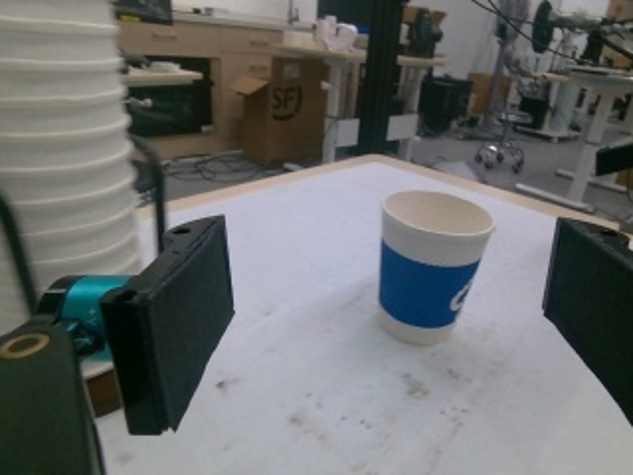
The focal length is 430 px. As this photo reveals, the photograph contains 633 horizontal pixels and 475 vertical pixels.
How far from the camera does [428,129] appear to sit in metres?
4.283

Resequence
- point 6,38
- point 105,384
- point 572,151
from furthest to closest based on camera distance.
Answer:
point 572,151
point 105,384
point 6,38

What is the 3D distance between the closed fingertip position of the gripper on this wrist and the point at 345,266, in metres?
0.283

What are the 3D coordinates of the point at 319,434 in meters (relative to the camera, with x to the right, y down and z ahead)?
(0.002, 0.105, 0.229)

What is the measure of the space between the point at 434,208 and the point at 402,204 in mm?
24

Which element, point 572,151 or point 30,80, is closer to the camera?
point 30,80

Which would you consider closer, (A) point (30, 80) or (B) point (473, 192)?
(A) point (30, 80)

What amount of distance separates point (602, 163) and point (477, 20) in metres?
5.370

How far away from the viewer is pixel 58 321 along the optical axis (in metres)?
0.079

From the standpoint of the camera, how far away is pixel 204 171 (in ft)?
8.640

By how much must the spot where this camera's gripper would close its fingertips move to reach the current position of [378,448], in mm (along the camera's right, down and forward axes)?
(14, 103, 110)

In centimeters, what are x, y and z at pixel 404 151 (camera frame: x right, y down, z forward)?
(61.5, -59.8, 294.3)

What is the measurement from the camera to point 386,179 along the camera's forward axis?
64.5 centimetres

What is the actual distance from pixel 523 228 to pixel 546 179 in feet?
9.786

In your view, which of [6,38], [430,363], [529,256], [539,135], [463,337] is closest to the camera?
[6,38]

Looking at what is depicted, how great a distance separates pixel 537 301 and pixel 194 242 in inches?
13.74

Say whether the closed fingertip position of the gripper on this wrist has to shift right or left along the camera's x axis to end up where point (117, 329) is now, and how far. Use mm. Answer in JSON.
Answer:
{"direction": "left", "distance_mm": 49}

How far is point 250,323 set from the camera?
312 millimetres

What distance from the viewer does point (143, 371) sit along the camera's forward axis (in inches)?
2.77

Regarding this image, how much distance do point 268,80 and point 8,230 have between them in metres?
2.555

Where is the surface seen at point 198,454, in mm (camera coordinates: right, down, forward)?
(-57, 107, 216)

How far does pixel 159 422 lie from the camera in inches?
2.89

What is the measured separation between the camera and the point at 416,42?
380.9cm

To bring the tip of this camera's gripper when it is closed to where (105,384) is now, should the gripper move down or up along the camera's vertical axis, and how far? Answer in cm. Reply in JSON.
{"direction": "down", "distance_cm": 7.2}

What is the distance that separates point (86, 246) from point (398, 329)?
0.653 feet

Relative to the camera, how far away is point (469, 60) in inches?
200.00

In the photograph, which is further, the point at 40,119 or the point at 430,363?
the point at 430,363
